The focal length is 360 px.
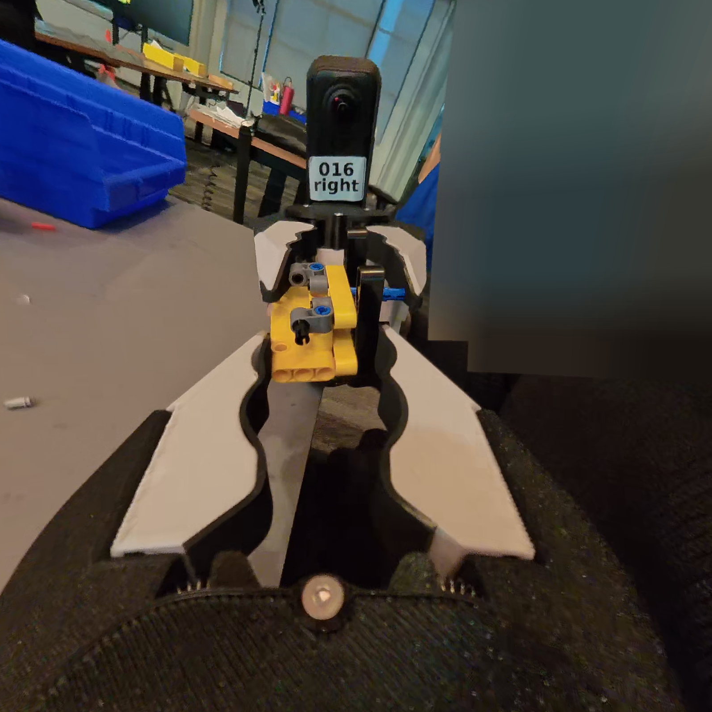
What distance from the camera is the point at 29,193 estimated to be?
1.065 ft

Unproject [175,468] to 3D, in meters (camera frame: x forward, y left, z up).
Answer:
(0.073, 0.039, -0.024)

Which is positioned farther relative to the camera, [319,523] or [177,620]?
[319,523]

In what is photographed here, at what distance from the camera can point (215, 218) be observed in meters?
0.515

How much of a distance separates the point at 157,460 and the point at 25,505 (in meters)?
0.126

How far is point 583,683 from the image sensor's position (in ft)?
0.147

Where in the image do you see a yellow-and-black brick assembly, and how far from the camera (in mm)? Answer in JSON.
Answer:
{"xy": [313, 326], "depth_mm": 127}

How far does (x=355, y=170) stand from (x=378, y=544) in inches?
9.44

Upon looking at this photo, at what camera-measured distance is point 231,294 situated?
357mm

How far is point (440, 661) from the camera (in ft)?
0.148

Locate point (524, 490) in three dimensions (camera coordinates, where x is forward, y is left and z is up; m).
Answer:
(0.074, -0.034, -0.027)

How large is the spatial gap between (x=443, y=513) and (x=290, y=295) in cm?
10.7

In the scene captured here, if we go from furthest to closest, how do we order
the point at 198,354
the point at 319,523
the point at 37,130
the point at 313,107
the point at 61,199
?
the point at 61,199, the point at 37,130, the point at 198,354, the point at 313,107, the point at 319,523

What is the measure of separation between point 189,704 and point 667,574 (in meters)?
0.179

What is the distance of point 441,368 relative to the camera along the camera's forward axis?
32.8 centimetres

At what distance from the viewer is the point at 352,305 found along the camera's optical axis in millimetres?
132

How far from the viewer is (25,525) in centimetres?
13.5

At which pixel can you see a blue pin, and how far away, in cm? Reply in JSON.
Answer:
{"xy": [394, 294], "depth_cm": 14.7}

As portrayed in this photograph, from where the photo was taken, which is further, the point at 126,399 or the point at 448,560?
the point at 126,399
